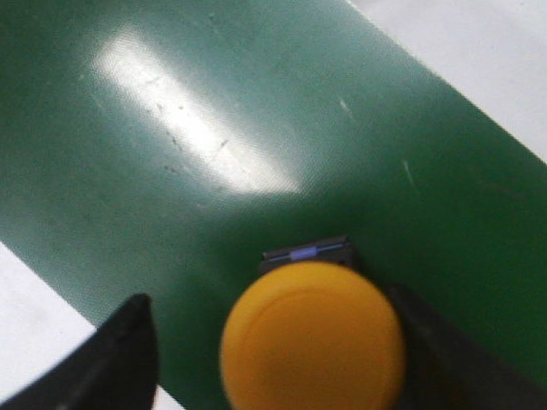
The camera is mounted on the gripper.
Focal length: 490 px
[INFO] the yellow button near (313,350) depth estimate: 98 mm
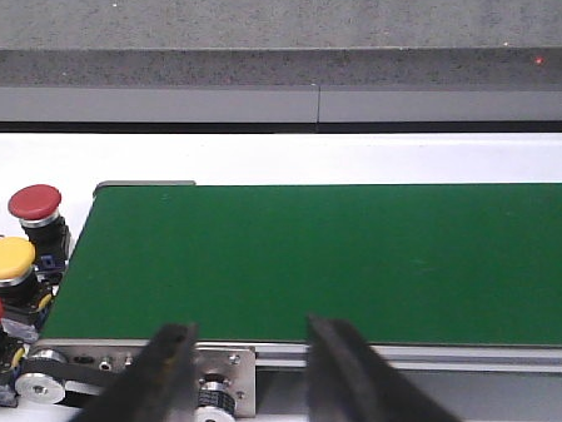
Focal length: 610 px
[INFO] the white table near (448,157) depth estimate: 609 mm
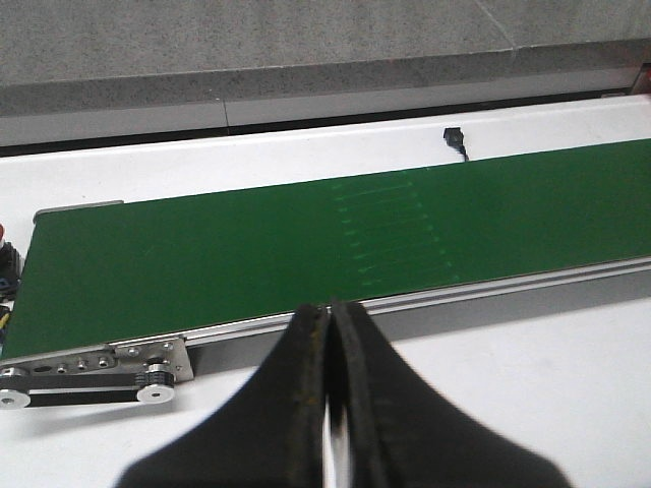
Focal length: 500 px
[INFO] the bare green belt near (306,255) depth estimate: 430 mm
